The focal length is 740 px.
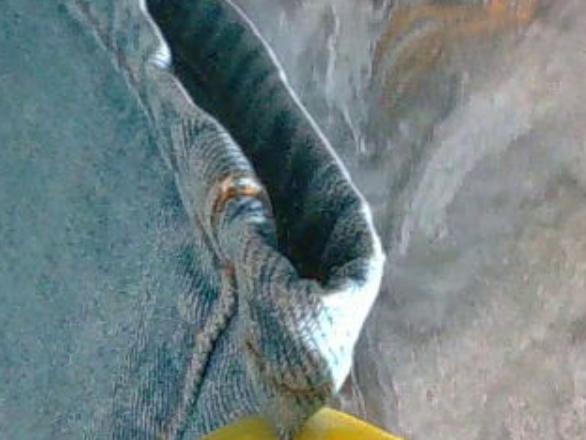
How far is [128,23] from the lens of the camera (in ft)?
0.522

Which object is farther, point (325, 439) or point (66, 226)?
point (66, 226)

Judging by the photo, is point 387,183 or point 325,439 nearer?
point 325,439

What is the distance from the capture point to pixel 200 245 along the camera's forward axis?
0.163 m

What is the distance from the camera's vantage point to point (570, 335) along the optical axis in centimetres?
13.9

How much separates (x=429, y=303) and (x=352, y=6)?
0.062 meters

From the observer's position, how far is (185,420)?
17.0 centimetres

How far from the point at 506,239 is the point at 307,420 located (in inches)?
2.75

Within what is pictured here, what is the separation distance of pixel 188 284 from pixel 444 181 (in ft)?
0.203

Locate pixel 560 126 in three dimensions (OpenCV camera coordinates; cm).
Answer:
(4.8, -1.7, 13.3)

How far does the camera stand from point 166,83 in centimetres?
15.0

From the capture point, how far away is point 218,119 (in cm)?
15.9

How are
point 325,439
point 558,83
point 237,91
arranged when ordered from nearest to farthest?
point 325,439
point 558,83
point 237,91

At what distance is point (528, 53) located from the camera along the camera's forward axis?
13.2 centimetres

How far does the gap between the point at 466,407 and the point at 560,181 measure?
0.050 m

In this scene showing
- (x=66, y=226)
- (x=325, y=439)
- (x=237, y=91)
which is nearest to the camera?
(x=325, y=439)

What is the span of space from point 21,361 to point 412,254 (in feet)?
0.403

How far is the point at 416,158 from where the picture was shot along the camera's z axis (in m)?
0.147

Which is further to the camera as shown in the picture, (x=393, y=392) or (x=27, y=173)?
(x=27, y=173)

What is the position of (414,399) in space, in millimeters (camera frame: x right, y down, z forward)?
(25, 38, 158)

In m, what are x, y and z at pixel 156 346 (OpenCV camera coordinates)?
(-0.033, 0.030, 0.176)

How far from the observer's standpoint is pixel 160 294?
0.570 ft

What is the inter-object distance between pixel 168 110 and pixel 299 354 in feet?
0.255
